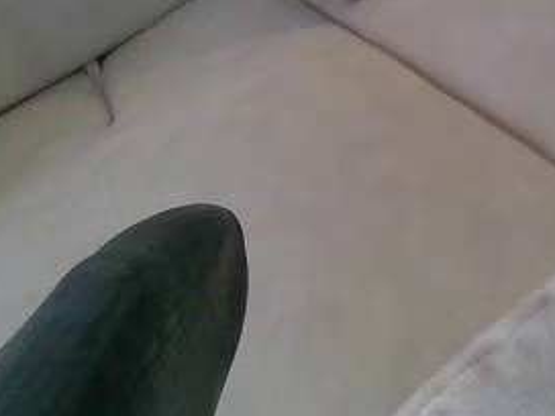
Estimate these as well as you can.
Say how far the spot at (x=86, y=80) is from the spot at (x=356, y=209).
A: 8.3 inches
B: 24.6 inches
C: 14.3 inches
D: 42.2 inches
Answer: B
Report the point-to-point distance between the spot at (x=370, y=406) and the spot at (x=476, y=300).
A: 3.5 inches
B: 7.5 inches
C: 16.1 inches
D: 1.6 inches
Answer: A
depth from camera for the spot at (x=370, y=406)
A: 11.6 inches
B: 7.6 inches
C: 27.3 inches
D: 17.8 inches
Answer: D
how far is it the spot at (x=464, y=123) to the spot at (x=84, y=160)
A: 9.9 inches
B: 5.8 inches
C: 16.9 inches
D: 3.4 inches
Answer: C
